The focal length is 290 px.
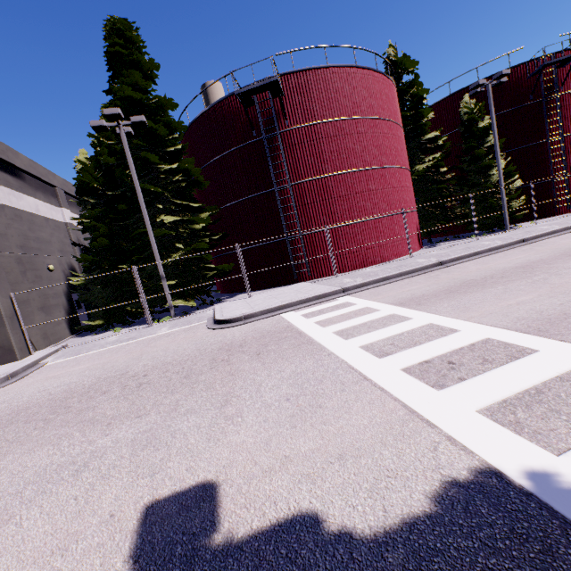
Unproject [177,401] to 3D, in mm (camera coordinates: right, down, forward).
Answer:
(-2079, 2216, 5477)

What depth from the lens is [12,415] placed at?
6742 mm

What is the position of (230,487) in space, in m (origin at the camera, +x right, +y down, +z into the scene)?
(-0.59, 2.17, 3.06)

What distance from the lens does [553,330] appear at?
4848 millimetres

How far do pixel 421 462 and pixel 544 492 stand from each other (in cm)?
91

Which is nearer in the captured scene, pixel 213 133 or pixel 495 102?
pixel 213 133

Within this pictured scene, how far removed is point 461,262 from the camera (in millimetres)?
12906

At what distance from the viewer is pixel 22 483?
4.00 m

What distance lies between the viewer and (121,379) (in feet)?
24.7

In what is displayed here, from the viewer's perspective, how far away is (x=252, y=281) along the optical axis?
19719 millimetres

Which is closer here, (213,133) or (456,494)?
(456,494)

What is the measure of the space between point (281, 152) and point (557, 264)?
45.6 feet

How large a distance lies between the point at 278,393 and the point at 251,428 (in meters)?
0.91

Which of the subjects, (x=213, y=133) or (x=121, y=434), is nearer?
(x=121, y=434)

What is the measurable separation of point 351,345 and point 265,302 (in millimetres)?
6940

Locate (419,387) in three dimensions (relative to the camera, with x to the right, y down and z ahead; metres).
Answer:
(1.92, 1.46, 4.09)

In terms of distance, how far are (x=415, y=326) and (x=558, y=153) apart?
89.4 ft

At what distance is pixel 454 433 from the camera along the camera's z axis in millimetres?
3104

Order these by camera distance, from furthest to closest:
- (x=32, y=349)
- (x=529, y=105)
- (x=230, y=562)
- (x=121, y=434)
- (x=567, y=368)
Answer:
(x=529, y=105), (x=32, y=349), (x=121, y=434), (x=567, y=368), (x=230, y=562)

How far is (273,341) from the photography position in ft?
25.6

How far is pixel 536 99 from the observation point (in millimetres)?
22438

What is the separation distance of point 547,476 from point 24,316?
61.2 ft

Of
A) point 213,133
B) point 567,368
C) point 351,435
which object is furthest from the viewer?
point 213,133
